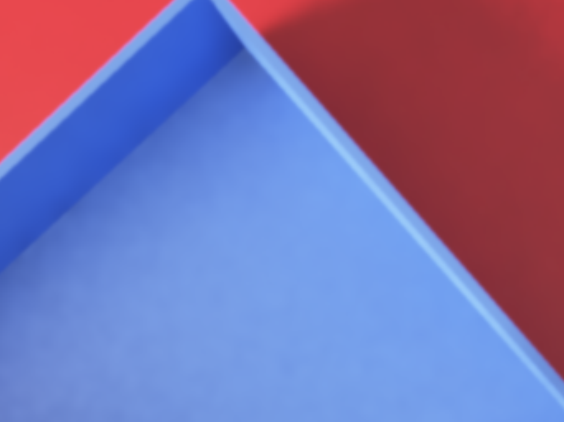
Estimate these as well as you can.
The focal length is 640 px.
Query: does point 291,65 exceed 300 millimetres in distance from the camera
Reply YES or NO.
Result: NO
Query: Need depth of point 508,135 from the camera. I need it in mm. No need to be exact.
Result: 180 millimetres
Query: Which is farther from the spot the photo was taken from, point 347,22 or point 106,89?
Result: Point 347,22
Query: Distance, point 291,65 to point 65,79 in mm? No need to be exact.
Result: 66 millimetres
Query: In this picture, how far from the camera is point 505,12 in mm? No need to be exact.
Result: 180 millimetres
